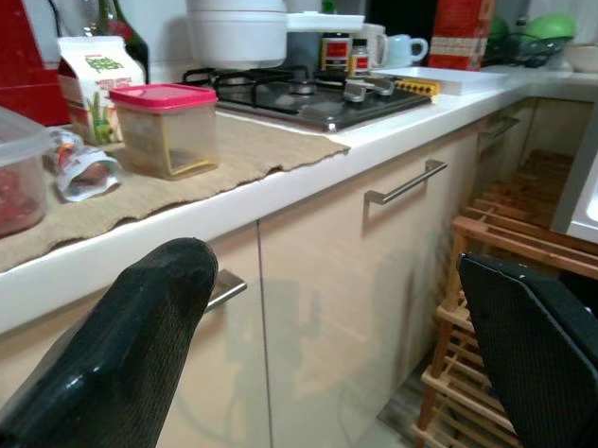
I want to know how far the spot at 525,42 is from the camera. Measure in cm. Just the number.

111.2

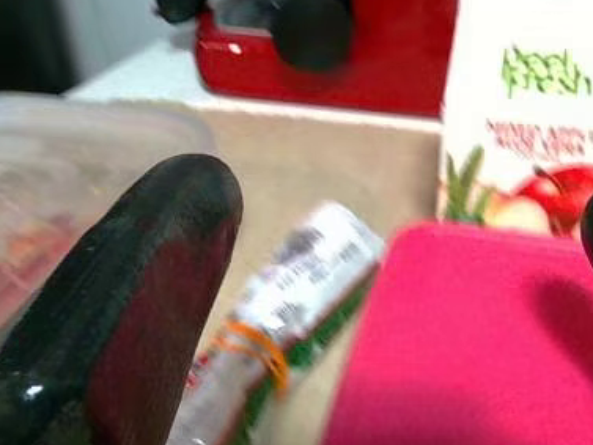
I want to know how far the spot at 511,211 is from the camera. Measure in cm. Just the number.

23.0

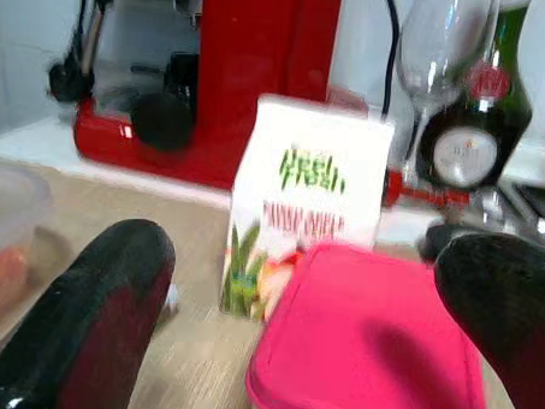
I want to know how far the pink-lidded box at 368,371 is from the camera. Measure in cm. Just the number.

12.4

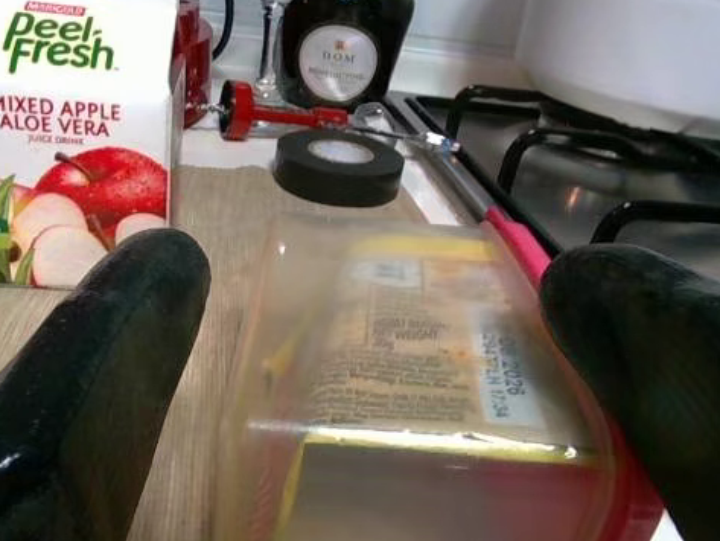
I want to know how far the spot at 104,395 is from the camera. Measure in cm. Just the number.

6.4

